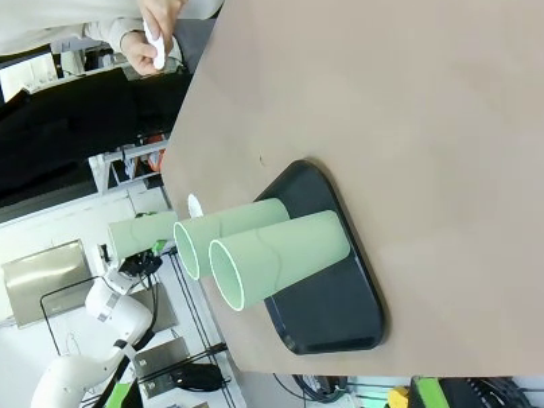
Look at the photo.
Find the distance between point (59, 94) and the camera. Use a full sentence. Point (59, 94) appears at a camera distance of 227.2 centimeters.
Along the viewing direction, how far away is point (131, 313)? Use a full sentence. Point (131, 313) appears at a camera distance of 117.5 centimeters.
How far is point (465, 245) from where the picture was taken? Use a full sentence. Seen from the camera, point (465, 245) lies at a depth of 43.5 centimeters.
the depth at point (300, 304)? Use a full sentence. The picture puts point (300, 304) at a depth of 76.8 centimeters.
